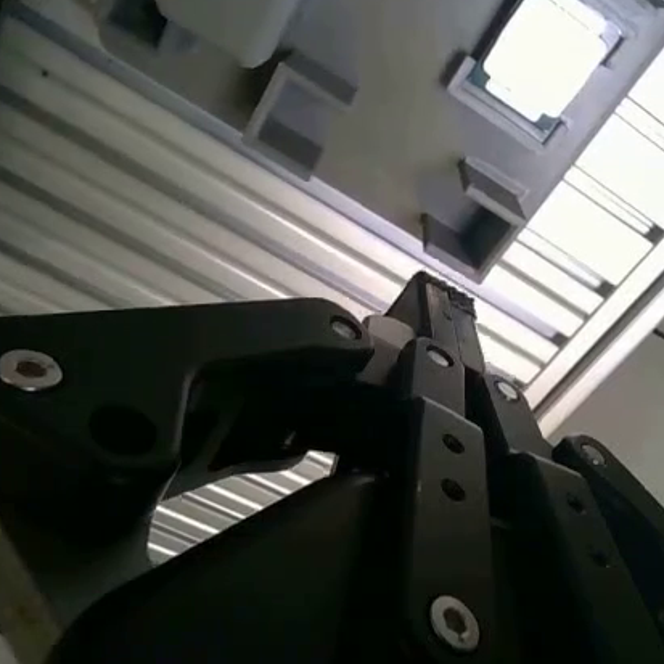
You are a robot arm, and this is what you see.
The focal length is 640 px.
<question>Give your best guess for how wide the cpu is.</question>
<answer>4.3 centimeters</answer>
